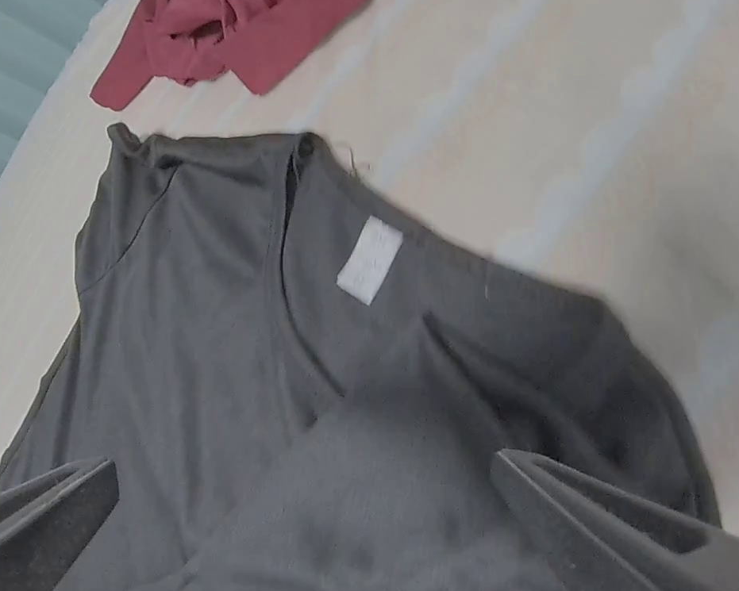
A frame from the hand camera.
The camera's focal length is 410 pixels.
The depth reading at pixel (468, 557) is 12.8 centimetres.
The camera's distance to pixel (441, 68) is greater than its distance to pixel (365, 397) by 2.5 centimetres.
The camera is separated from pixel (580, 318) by 13.1 centimetres.
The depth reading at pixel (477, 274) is 15.6 centimetres.
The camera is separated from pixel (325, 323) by 18.3 centimetres.
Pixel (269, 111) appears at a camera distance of 24.8 centimetres.
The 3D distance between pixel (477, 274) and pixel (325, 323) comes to 6.9 centimetres.
